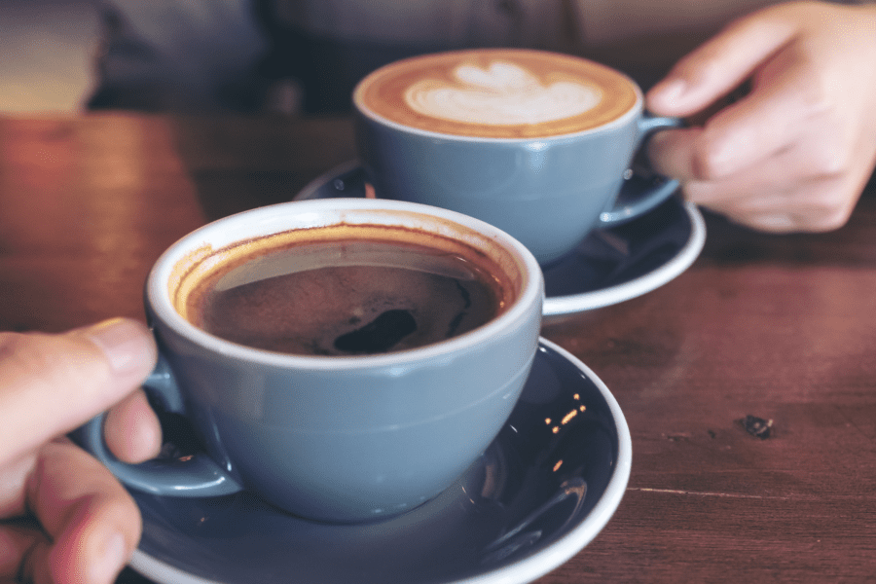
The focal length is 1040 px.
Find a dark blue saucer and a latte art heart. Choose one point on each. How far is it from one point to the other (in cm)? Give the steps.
Dark blue saucer: pixel (595, 255), depth ≈ 37.2 cm
Latte art heart: pixel (500, 96), depth ≈ 37.1 cm
Offset across the image ≈ 6.6 cm
Depth offset = 37.2 - 37.1 = 0.1 cm
Straight-line distance = sqrt(offset across the image^2 + depth offset^2) = sqrt(6.6^2 + 0.1^2) = 6.6 cm
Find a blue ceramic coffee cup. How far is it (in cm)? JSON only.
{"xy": [336, 397], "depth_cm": 22.3}
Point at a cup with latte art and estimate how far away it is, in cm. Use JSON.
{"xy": [511, 142], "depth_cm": 32.3}
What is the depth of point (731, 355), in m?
0.31
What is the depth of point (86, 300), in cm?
33.6
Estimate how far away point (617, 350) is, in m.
0.32
